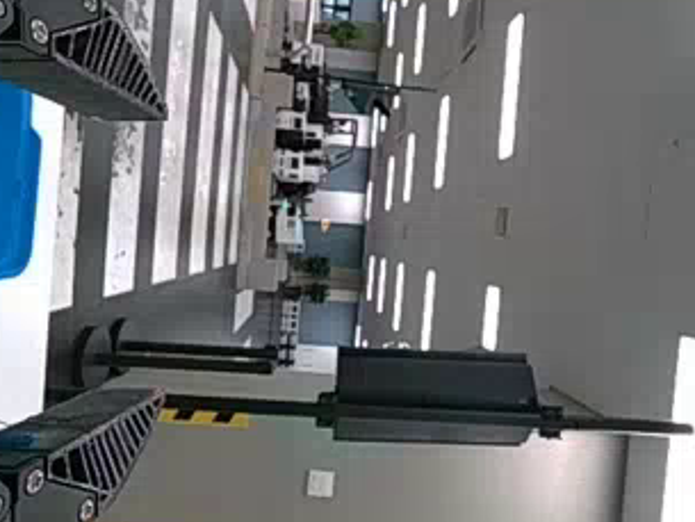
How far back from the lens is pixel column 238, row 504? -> 7.6 feet
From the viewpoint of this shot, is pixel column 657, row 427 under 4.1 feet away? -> no
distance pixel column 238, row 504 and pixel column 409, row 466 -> 2.7 feet
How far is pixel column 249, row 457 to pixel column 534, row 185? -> 9.1 feet
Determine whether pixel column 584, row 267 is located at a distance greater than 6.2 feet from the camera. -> yes
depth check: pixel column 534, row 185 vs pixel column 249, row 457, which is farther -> pixel column 534, row 185
